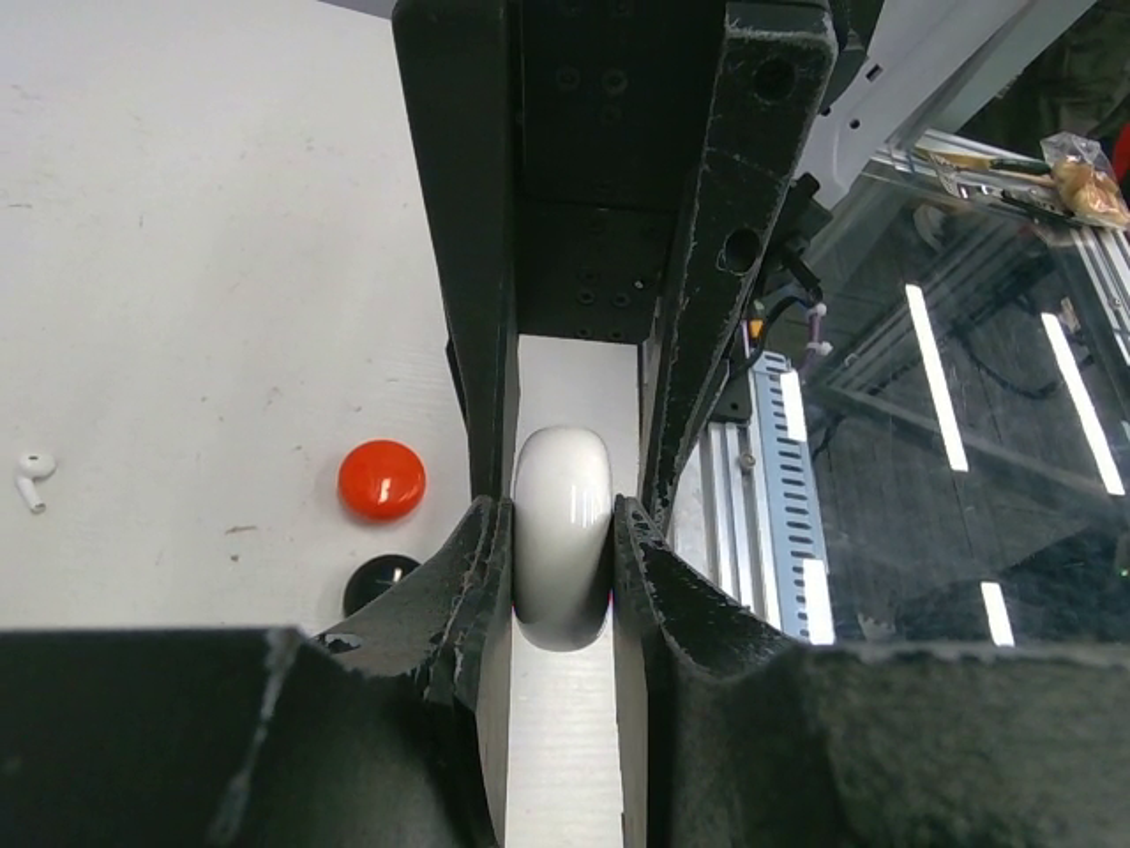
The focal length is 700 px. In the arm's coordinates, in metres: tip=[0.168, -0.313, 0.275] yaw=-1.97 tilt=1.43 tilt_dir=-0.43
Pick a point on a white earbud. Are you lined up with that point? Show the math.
White earbud: pixel (37, 467)
Going straight down, the gripper lands at: (566, 514)
Error right in the image ~ -0.229 m
Error up in the image ~ 0.103 m
Image right, in the arm's axes = (cos(yaw), sin(yaw)) = (cos(-1.97), sin(-1.97)) = (-0.389, -0.921)
Image up, in the arm's axes = (-sin(yaw), cos(yaw)) = (0.921, -0.389)
Move = error right * image right + error up * image up = -0.229 * (-0.389, -0.921) + 0.103 * (0.921, -0.389) = (0.184, 0.171) m
Target = tip + move = (0.168, -0.313) + (0.184, 0.171) = (0.352, -0.142) m
Length of the move = sqrt(0.184**2 + 0.171**2) = 0.251 m
Lined up (within 0.02 m)? 0.251 >= 0.02, so no
